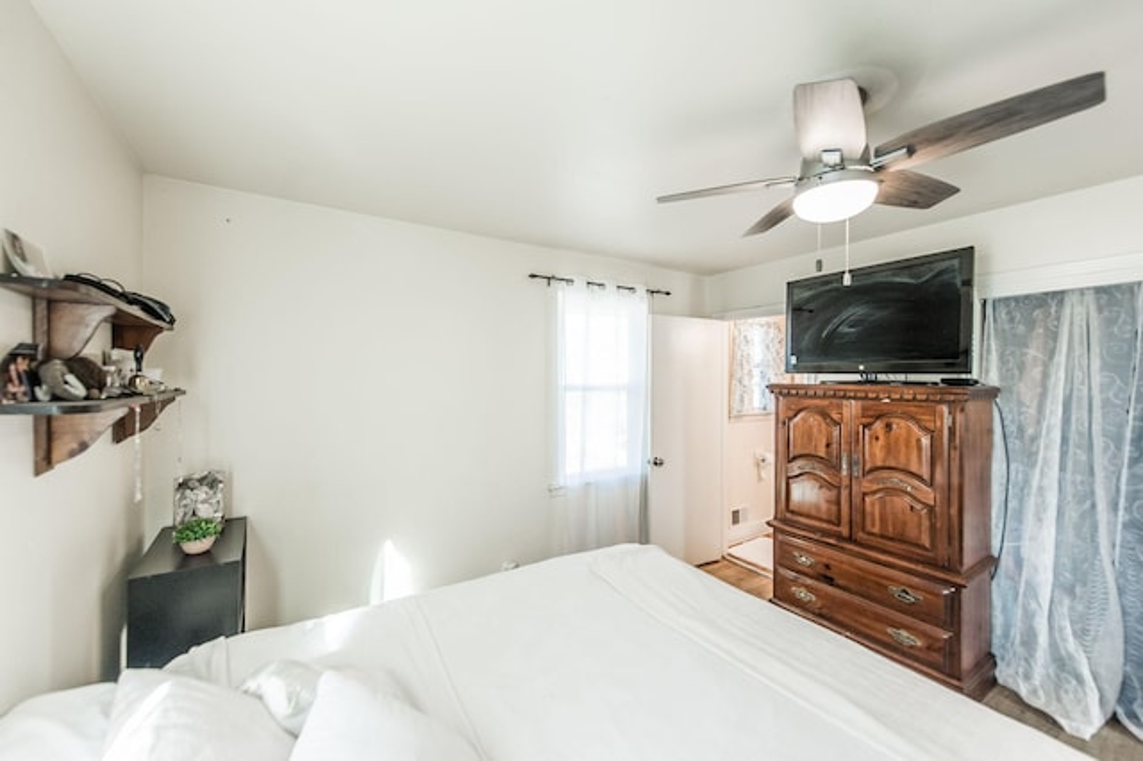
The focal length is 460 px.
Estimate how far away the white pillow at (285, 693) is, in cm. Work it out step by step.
Opposite edges: (247, 679), (301, 730)
True size ≈ 18.3 cm
Size in pixels = √((301 - 247)² + (730 - 679)²) = 74 px
Depth = focal length × true size / size in pixels = 460 × 18.3 / 74 = 113.8 cm
